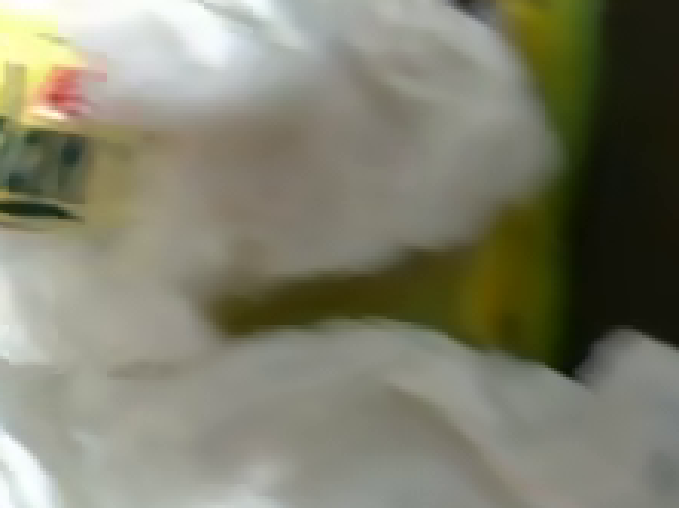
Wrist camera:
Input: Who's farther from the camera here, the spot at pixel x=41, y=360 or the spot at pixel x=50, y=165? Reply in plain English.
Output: Of the spot at pixel x=41, y=360 and the spot at pixel x=50, y=165, the more remote from the camera is the spot at pixel x=50, y=165.
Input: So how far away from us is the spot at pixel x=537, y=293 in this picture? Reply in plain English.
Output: The scene depth at the spot at pixel x=537, y=293 is 131 mm.
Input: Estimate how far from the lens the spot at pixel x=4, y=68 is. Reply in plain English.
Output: From the viewpoint of this photo, the spot at pixel x=4, y=68 is 152 mm away.
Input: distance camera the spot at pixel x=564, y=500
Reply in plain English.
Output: From the look of it, the spot at pixel x=564, y=500 is 118 mm from the camera.
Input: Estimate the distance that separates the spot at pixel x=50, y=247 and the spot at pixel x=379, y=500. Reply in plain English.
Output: Between the spot at pixel x=50, y=247 and the spot at pixel x=379, y=500, the distance is 51 mm.
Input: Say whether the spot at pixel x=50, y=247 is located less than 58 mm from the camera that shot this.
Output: Nope
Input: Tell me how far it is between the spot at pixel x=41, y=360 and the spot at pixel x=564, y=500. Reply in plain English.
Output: Measured point to point, the spot at pixel x=41, y=360 and the spot at pixel x=564, y=500 are 66 mm apart.
